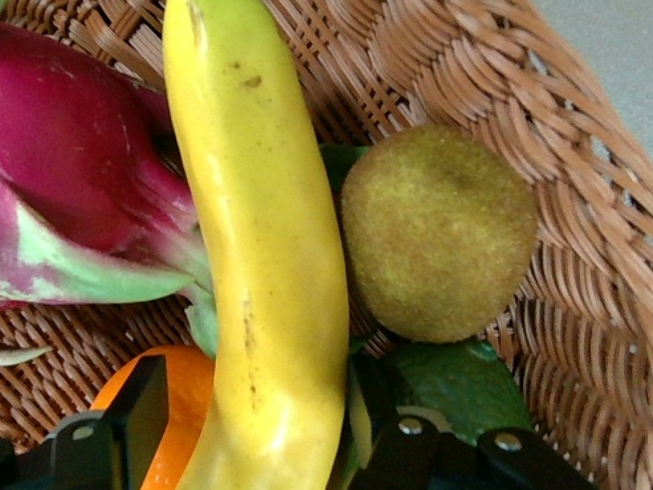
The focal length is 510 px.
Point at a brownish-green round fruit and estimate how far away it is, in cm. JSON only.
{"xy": [436, 233], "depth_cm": 12.9}
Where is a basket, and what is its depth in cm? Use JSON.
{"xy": [526, 70], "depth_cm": 12.1}
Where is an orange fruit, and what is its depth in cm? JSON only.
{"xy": [184, 399], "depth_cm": 17.4}
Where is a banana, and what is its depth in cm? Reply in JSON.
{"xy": [254, 204], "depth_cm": 12.9}
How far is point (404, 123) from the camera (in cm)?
18.3
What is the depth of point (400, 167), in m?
0.133
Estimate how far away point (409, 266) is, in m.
0.134
